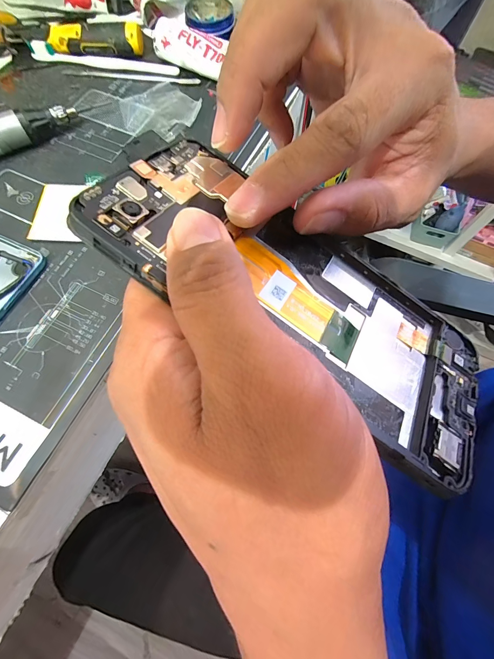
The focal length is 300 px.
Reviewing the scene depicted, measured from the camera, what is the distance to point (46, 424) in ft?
0.727

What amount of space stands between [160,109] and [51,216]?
7.16 inches

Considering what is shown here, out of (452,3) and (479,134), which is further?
(452,3)

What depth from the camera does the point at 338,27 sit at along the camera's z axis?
10.3cm

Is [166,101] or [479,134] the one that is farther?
[166,101]

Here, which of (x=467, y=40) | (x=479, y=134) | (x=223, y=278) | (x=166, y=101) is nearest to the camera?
(x=223, y=278)

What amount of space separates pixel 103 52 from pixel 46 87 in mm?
83

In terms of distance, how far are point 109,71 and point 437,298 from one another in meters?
0.505

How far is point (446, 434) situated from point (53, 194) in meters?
0.359

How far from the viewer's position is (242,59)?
0.325ft

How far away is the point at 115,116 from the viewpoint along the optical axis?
0.340 metres

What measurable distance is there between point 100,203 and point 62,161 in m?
0.295

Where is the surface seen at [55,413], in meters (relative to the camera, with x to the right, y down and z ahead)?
(-0.143, 0.063, 0.227)

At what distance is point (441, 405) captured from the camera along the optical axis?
116mm

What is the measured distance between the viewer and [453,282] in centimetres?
41.0

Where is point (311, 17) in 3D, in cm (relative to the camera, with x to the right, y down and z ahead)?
(2.0, -9.8, 9.6)

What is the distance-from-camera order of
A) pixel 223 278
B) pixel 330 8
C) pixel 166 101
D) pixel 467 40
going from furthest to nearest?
pixel 467 40, pixel 166 101, pixel 330 8, pixel 223 278

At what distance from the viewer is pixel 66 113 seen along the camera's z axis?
0.321 m

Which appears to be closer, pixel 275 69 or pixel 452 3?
pixel 275 69

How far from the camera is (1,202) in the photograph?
0.297 metres

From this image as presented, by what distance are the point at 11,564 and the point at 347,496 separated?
0.293 m

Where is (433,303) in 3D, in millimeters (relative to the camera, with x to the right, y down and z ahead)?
(251, -35, 408)

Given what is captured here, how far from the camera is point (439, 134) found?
130 millimetres
